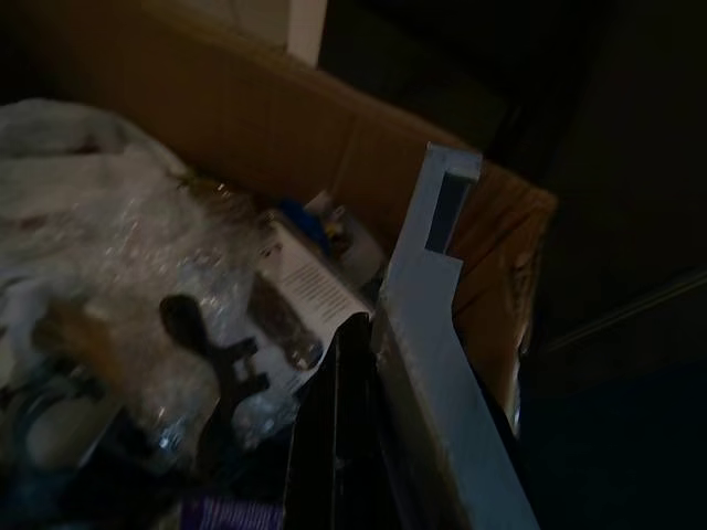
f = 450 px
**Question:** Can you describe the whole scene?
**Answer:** A brown cardboard box is filled with a jumble of things, including crinkled clear plastic, a white item with printed text and a dark, oddly shaped piece. A grey, angular part and a black pointed part reach up from the bottom of the view. The area beyond the box is mostly dark.

**Question:** Compare the depth of the point near column 424, row 330 and the carton near column 308, row 293; which is closer to the camera? Tell me briefly.
**Answer:** That would be the point near column 424, row 330.

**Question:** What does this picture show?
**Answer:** It shows the inside of an open cardboard box holding plastic wrapping and assorted items, with part of a gripper in the foreground.

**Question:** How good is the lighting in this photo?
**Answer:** The photo is dim, with much of the right side almost black.

**Question:** Let me know the depth of the spot at column 80, row 303. Tell me briefly.
**Answer:** Depth: 10.6 inches.

**Question:** Given 4 inches, is the spot at column 170, row 400 nearer the camera than that?
**Answer:** no

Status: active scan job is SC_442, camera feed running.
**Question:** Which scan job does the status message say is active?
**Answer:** SC_442

**Question:** Length of the straight line joining the spot at column 345, row 125 and the spot at column 170, row 400? Tell me briefly.
**Answer:** 7.4 inches or so.

